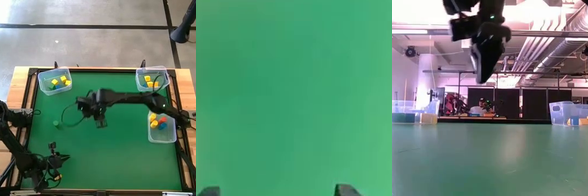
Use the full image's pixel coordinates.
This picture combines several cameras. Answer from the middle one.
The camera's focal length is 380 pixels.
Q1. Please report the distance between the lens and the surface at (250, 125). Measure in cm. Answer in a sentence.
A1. The camera is separated from the surface at (250, 125) by 19.5cm.

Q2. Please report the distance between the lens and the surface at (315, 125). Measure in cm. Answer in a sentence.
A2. The camera is separated from the surface at (315, 125) by 20.3cm.

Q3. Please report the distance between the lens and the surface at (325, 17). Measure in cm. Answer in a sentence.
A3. The camera is separated from the surface at (325, 17) by 19.6cm.

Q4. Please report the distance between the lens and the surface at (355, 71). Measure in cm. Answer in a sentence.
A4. The camera is separated from the surface at (355, 71) by 20.4cm.

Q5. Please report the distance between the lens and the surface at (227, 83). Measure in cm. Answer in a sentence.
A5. The camera is separated from the surface at (227, 83) by 18.9cm.

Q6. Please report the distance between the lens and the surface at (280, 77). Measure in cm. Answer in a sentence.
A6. The camera is separated from the surface at (280, 77) by 19.5cm.

